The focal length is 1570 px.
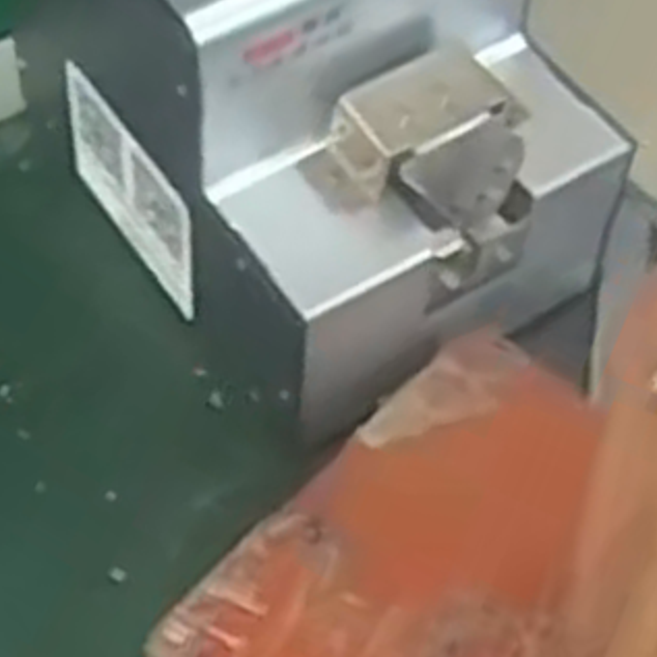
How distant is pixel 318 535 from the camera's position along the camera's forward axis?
45.0 cm

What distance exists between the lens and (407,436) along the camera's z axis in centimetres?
46.8

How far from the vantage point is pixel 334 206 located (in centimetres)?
46.7

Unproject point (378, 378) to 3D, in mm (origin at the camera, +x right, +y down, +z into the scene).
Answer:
(15, 15, 489)

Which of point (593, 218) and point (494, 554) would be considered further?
point (593, 218)

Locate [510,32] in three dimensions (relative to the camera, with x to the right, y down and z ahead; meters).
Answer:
(0.060, -0.097, 0.510)

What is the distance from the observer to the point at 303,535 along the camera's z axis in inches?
17.73

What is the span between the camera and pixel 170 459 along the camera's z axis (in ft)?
1.691

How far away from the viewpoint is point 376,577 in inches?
17.46

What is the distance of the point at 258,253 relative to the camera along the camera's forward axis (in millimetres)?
457

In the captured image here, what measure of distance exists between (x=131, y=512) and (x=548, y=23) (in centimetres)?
27.0

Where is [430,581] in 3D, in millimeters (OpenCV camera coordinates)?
(28, 69, 443)

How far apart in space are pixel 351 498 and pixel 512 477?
4.9 cm

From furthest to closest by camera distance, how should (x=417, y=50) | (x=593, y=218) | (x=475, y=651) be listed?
(x=593, y=218), (x=417, y=50), (x=475, y=651)

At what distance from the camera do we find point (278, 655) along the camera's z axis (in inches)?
16.94

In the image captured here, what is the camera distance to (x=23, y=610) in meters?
0.477

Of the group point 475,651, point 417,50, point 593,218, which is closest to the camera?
point 475,651

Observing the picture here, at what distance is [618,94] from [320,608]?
27.4 centimetres

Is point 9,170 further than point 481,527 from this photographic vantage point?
Yes

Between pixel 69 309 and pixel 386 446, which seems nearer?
pixel 386 446

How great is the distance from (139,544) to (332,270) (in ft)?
0.360

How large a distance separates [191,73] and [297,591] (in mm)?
146

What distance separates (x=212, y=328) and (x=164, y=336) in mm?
20
